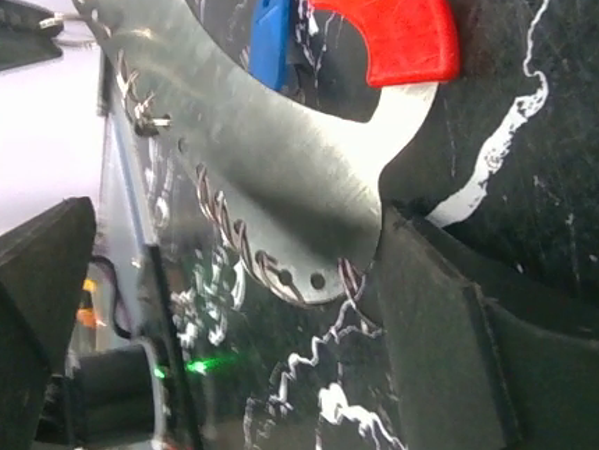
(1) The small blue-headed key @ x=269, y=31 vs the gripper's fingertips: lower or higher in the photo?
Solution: The small blue-headed key @ x=269, y=31 is higher in the photo.
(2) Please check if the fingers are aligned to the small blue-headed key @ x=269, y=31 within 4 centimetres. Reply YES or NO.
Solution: YES
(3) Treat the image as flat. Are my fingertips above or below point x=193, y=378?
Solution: The fingertips appear above point x=193, y=378 in the image.
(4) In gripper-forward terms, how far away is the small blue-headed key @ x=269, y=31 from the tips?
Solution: 78 millimetres or so.
